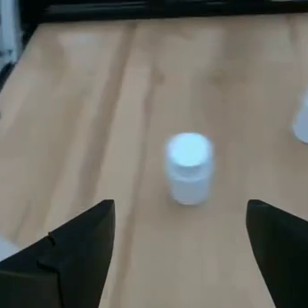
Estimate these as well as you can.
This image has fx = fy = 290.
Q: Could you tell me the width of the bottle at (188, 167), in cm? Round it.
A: ~4 centimeters
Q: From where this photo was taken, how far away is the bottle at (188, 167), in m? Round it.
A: ~0.24 meters
